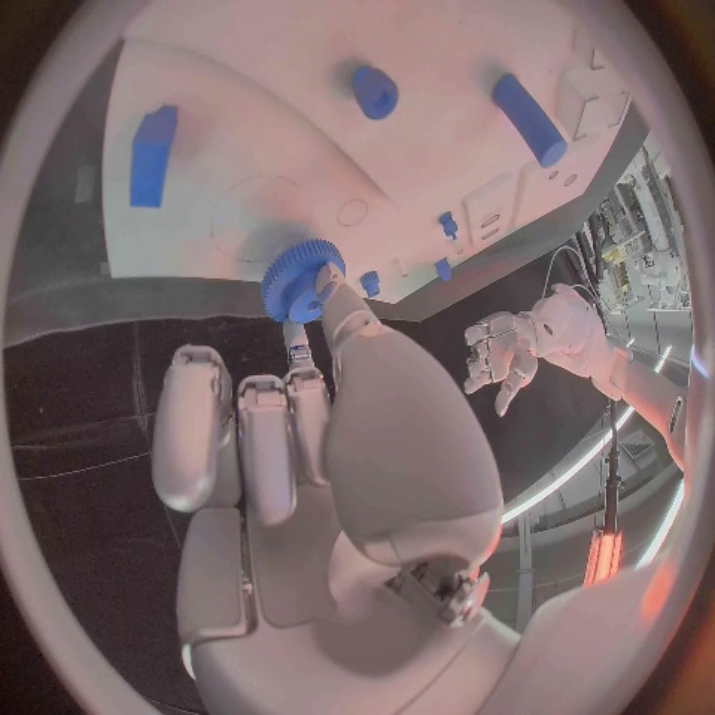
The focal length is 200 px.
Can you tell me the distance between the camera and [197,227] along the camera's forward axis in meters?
0.083

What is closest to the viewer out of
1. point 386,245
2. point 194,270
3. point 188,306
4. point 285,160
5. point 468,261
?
point 285,160

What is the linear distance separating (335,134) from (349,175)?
0.118ft

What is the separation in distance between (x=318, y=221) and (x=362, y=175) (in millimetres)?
40

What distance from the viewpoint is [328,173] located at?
94 mm

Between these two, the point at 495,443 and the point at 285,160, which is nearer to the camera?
the point at 285,160

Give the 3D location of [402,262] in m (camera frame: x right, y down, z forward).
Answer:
(0.065, -0.095, 0.238)

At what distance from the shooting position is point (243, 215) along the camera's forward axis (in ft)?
0.311

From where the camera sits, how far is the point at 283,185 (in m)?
0.090

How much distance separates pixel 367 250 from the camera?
0.611 feet

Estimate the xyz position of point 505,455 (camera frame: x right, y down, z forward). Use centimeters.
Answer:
(84.1, 42.7, 85.6)

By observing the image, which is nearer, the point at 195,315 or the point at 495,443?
the point at 195,315

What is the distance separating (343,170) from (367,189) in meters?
0.025

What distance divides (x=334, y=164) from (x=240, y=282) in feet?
0.352

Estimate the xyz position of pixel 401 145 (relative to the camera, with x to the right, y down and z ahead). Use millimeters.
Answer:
(26, -87, 79)

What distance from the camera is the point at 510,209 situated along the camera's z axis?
16.8cm

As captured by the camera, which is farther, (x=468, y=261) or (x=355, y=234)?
(x=468, y=261)

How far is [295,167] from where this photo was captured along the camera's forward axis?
0.083 metres

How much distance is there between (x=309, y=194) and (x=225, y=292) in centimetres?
10.3

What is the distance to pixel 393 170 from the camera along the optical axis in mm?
94

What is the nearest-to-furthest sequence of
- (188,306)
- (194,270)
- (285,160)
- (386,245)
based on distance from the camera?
1. (285,160)
2. (194,270)
3. (188,306)
4. (386,245)

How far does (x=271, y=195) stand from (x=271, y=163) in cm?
1.9

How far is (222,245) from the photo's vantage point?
105 mm
